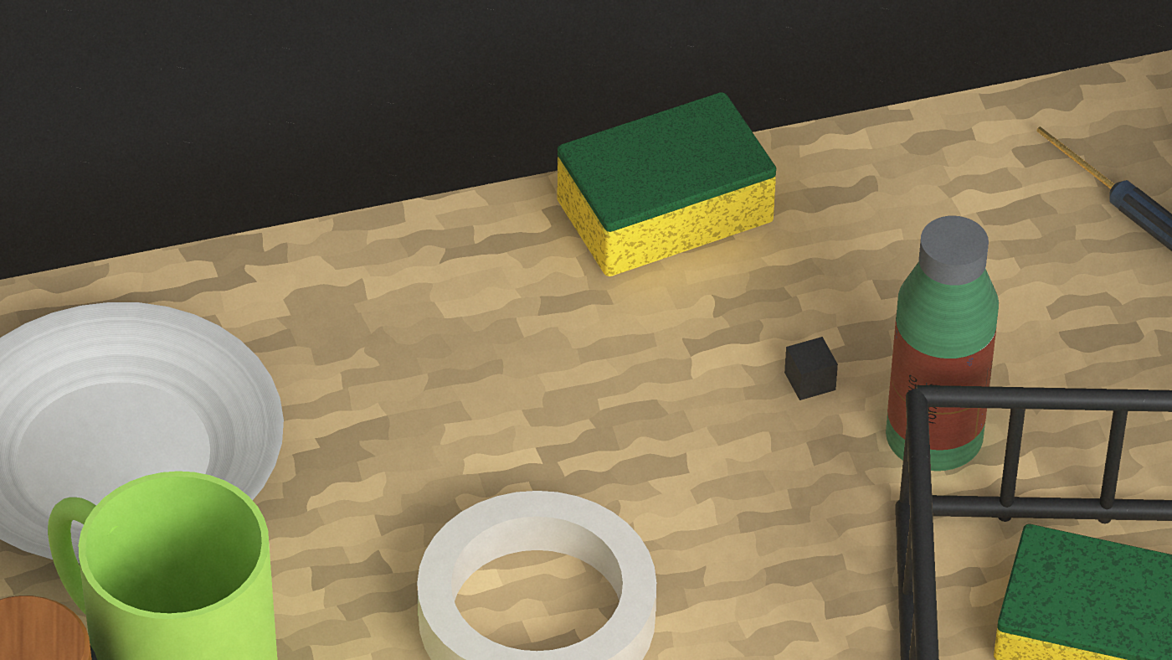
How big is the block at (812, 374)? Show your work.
Actual size ≈ 2.6 cm
Endpoints: (803, 341), (818, 394)
Apparent size = sqrt((818 - 803)^2 + (394 - 341)^2) = 55 px
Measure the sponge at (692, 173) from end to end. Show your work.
Actual size ≈ 10.0 cm
Endpoints: (567, 216), (764, 150)
Apparent size = sqrt((764 - 567)^2 + (216 - 150)^2) = 208 px
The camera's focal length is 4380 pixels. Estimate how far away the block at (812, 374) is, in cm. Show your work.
Depth = focal length * actual size / apparent size = 4380 * 2.6 / 55 = 207.1 cm
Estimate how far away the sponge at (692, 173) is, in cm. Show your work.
Depth = focal length * actual size / apparent size = 4380 * 10.0 / 208 = 210.6 cm
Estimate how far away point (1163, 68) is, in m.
2.191
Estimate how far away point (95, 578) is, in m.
1.864
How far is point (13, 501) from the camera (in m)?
1.987
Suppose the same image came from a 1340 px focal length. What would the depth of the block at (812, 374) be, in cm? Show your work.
Depth = focal length * actual size / apparent size = 1340 * 2.6 / 55 = 63.3 cm
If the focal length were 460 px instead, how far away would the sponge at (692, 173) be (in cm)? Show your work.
Depth = focal length * actual size / apparent size = 460 * 10.0 / 208 = 22.1 cm
